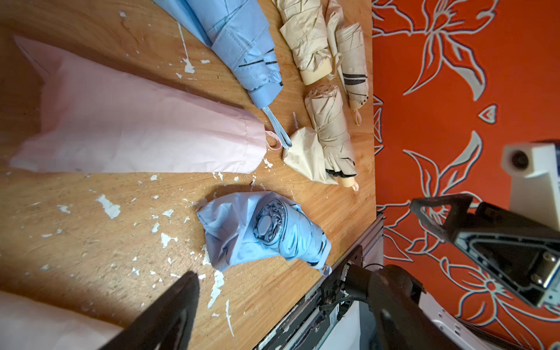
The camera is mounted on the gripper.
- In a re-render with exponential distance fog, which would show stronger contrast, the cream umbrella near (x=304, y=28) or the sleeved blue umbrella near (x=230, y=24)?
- the sleeved blue umbrella
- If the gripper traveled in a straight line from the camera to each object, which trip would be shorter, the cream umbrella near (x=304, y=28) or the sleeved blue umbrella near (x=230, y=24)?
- the sleeved blue umbrella
